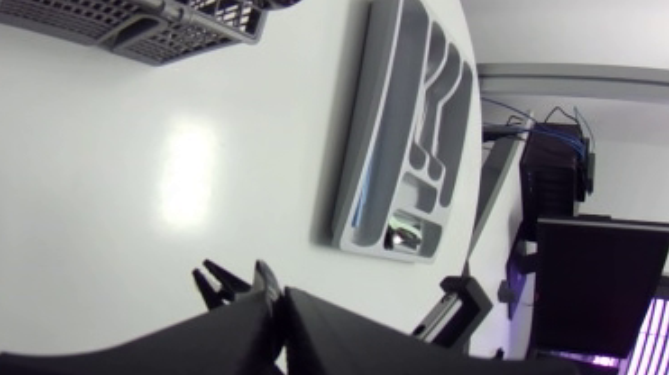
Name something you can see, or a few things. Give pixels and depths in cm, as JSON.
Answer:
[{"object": "grey drawer organizer", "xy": [392, 134], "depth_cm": 54.5}]

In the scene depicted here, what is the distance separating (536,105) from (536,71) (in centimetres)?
71.3

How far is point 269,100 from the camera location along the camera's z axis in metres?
0.400

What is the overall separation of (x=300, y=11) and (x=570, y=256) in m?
1.129

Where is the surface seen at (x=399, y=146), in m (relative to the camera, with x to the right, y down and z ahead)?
(0.087, -0.053, 0.536)

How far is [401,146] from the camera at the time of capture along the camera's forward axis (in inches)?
21.05

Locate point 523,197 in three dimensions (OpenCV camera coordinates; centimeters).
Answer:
(65.9, 3.2, 131.1)

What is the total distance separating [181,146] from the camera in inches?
12.81

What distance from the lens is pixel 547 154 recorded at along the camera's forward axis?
3.983 feet

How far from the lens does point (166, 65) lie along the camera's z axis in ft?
1.004

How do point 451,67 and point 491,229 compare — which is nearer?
point 451,67

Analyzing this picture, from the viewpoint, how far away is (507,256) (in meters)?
1.259

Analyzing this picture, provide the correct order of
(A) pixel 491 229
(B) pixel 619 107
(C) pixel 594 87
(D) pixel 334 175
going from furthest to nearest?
(B) pixel 619 107 > (A) pixel 491 229 > (C) pixel 594 87 > (D) pixel 334 175

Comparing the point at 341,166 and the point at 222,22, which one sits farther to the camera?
the point at 341,166

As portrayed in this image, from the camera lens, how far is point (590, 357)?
1.363m

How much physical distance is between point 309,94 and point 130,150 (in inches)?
8.50

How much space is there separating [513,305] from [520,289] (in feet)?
0.247

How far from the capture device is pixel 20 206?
0.221m
